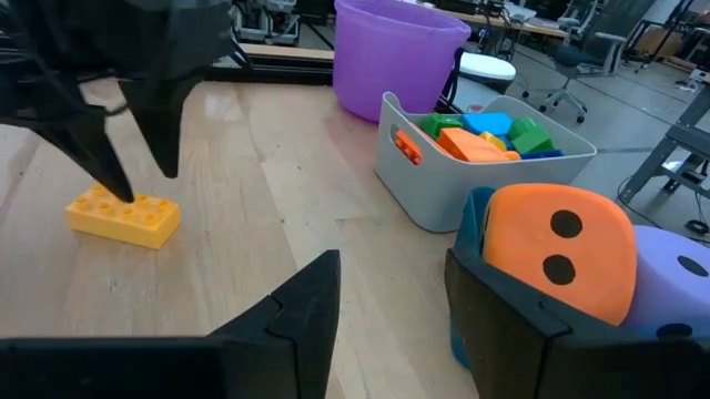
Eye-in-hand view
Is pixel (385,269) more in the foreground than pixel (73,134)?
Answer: No.
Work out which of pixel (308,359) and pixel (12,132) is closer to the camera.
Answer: pixel (308,359)
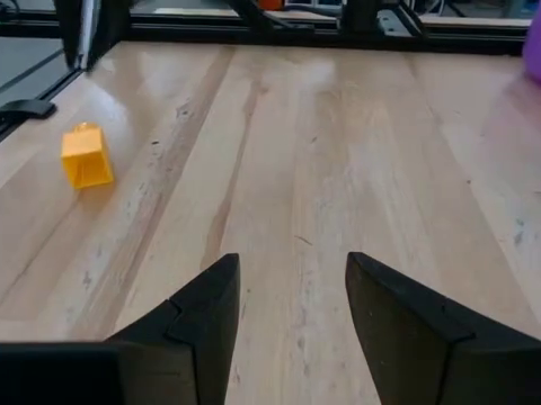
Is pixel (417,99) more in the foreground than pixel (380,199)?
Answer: No.
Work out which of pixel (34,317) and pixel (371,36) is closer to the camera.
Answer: pixel (34,317)
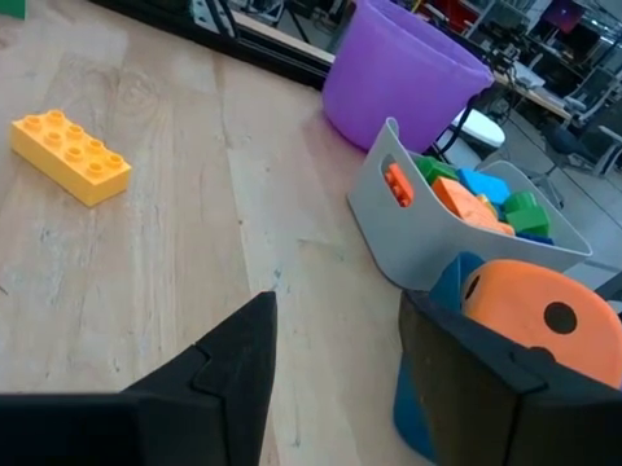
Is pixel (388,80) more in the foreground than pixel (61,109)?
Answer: No.
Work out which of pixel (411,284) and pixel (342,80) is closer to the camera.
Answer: pixel (411,284)
